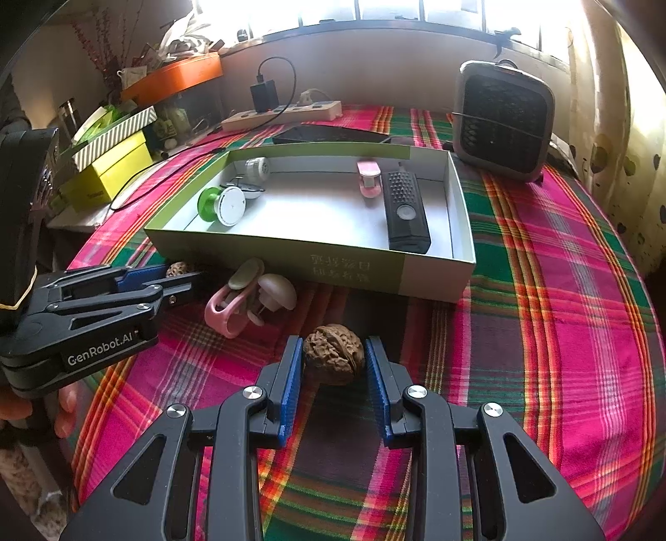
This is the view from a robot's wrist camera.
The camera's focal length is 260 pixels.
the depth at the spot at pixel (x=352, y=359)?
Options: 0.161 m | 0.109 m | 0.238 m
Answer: 0.109 m
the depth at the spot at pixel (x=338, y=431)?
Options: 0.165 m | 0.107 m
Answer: 0.107 m
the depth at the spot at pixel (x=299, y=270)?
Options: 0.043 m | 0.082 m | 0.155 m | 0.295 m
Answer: 0.155 m
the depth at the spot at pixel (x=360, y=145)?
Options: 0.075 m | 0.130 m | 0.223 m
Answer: 0.223 m
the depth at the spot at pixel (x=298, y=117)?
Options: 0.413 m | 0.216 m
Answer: 0.413 m
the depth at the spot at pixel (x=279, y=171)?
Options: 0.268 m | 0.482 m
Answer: 0.268 m
